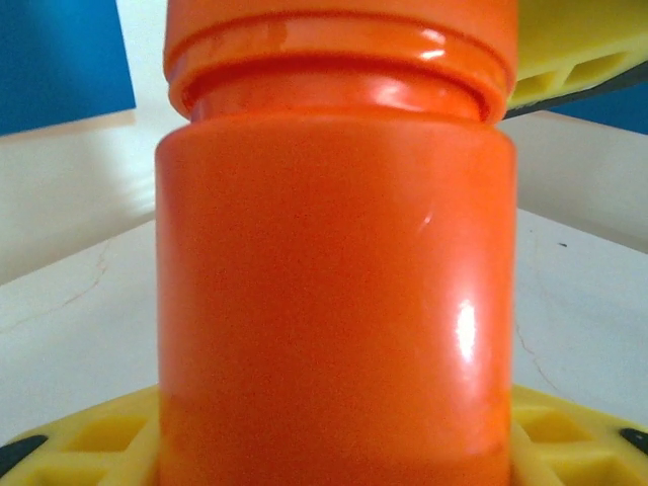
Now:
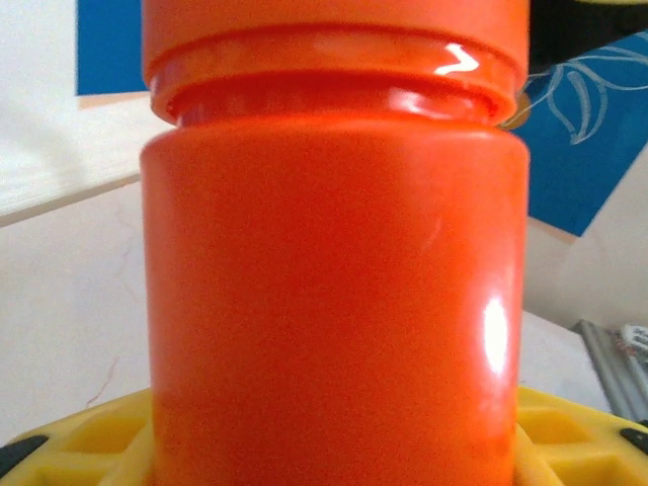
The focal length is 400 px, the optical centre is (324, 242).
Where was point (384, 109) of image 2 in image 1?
moved
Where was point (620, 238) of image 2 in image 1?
out of view
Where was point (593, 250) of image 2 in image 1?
out of view
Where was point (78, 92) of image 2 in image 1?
hidden
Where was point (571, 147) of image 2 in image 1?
out of view
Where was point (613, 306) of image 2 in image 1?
out of view
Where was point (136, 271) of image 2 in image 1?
hidden
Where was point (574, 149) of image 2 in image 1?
out of view
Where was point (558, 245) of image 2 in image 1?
out of view
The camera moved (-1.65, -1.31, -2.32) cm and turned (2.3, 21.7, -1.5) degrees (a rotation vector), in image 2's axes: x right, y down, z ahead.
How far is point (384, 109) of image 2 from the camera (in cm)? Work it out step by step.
Match in image 1: it moved, so can't triangulate
Depth by eye ~ 5.0 cm
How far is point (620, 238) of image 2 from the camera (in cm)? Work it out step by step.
Match in image 1: out of view, so can't triangulate
Depth by eye ~ 59.6 cm
